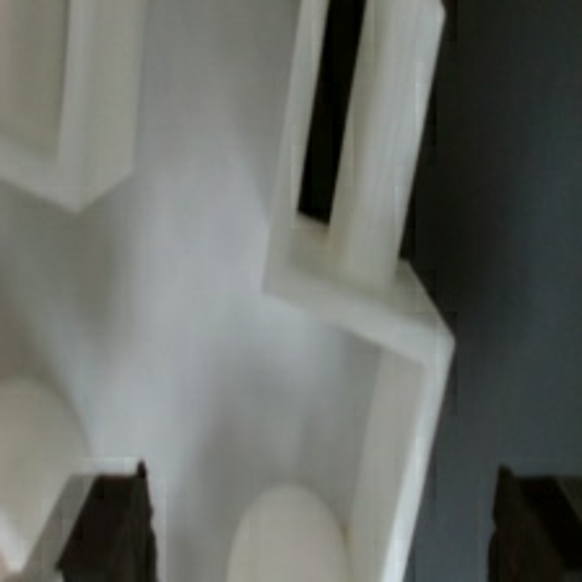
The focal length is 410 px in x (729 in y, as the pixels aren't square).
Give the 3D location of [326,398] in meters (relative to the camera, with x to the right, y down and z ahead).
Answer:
(0.008, 0.016, 0.103)

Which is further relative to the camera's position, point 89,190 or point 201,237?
point 201,237

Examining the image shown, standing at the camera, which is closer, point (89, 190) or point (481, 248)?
point (89, 190)

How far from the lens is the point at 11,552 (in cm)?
7.9

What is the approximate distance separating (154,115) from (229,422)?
4.5 cm

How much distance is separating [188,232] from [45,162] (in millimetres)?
32

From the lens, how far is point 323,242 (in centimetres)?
8.8

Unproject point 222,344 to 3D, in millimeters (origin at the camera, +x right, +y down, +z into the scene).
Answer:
(-18, 8, 101)

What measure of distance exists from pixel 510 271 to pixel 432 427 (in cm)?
4.2

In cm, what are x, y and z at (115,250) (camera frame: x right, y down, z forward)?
(-4.2, -0.5, 9.7)

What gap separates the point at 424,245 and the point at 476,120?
0.020 meters

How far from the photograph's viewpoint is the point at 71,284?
9.9cm

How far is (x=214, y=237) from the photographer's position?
0.097 meters

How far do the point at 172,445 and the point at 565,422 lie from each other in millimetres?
103

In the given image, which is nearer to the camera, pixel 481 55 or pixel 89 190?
pixel 89 190

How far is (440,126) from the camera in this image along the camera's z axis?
0.097m

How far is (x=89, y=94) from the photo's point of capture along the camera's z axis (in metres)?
0.070

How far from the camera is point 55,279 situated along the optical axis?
9.8cm

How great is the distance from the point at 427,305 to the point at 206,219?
0.051 meters

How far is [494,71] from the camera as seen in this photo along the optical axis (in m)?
0.095

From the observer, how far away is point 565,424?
0.110 m
